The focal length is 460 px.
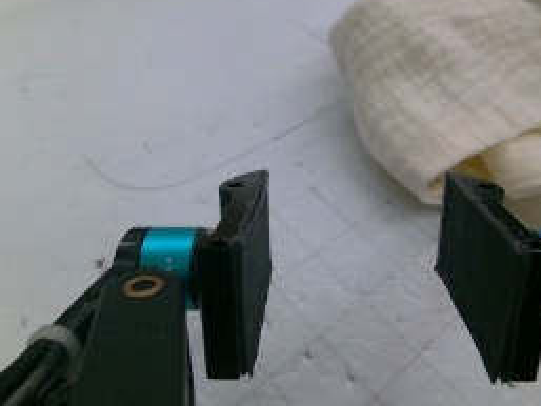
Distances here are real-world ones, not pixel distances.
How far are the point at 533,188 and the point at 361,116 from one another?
0.228 feet

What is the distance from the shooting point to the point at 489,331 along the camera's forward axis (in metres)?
0.076

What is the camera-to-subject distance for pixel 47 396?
64 millimetres

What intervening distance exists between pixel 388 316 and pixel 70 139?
0.483 feet

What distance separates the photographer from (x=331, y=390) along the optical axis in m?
0.133

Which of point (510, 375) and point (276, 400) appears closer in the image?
point (510, 375)

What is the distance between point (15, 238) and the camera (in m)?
0.166

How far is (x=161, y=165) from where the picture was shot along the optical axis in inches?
7.51

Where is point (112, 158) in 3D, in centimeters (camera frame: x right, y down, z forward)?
(-6.4, -1.8, 19.3)

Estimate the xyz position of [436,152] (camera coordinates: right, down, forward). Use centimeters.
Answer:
(6.0, -1.8, 15.9)

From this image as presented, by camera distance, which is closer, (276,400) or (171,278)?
(171,278)

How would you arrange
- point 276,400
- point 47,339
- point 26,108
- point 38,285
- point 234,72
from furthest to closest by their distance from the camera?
point 234,72
point 26,108
point 38,285
point 276,400
point 47,339

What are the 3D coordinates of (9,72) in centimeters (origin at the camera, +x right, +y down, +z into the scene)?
(-12.6, -6.3, 23.0)

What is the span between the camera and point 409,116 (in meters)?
0.168

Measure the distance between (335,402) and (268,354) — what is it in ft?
0.079

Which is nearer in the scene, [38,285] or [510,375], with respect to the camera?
[510,375]

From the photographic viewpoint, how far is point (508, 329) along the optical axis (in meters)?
0.070

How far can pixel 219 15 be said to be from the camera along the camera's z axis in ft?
0.903

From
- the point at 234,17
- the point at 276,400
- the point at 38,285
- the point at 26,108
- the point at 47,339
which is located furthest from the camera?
the point at 234,17

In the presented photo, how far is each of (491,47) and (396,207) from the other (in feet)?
0.254

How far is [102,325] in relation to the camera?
6.5 centimetres

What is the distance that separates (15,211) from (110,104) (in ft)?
0.221

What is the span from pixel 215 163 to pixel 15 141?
83 millimetres
